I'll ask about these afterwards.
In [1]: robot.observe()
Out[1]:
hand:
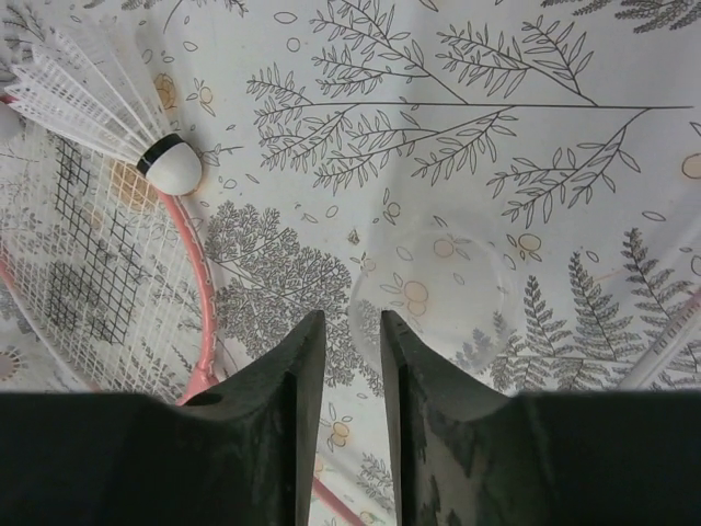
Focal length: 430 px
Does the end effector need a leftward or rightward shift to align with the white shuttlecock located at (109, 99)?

left

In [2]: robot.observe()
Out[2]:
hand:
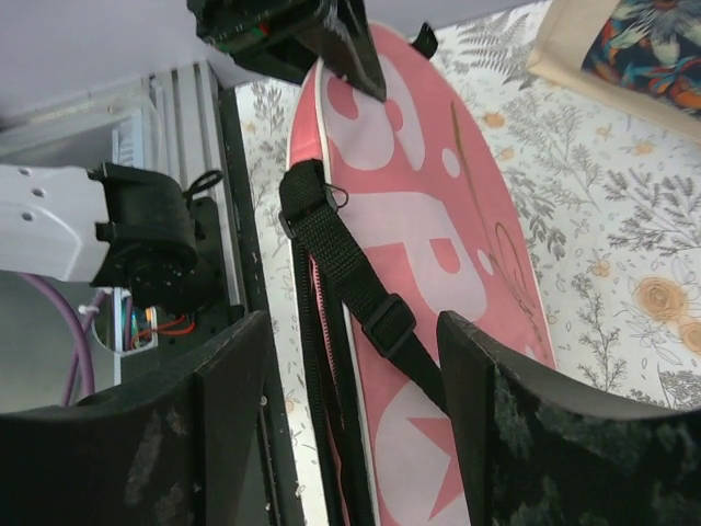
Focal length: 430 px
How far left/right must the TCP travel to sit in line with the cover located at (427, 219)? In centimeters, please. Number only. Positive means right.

4.0

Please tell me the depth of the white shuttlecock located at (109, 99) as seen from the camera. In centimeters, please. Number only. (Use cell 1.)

18.8

